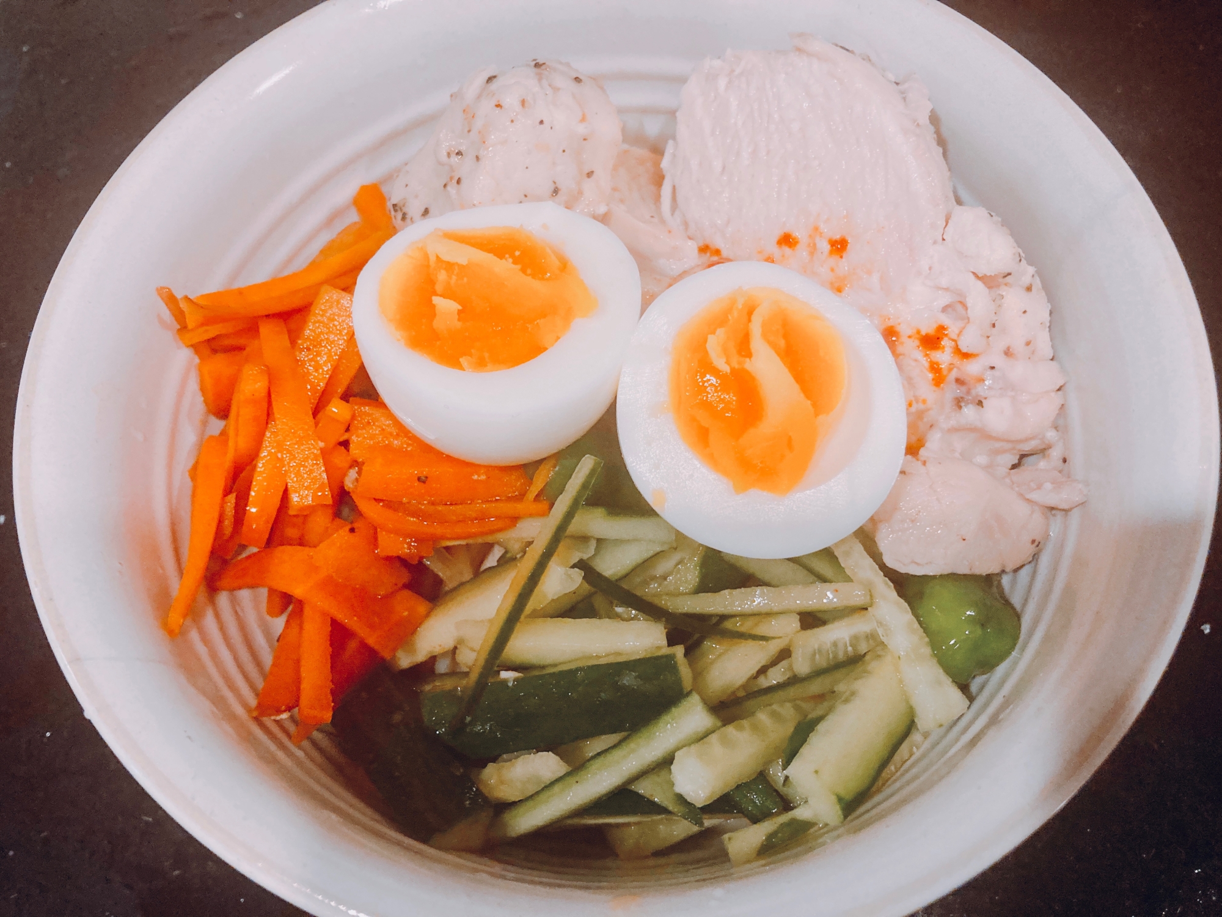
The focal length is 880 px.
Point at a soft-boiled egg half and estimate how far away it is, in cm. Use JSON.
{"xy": [760, 411], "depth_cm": 13.7}
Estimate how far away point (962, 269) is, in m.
0.16
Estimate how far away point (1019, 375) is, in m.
0.16
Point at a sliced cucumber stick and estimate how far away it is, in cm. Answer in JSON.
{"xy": [610, 769], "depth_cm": 14.5}
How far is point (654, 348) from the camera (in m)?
0.15
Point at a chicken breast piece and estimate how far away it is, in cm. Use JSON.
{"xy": [809, 167], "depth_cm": 16.7}
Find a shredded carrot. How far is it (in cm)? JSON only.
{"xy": [329, 594], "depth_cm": 15.1}
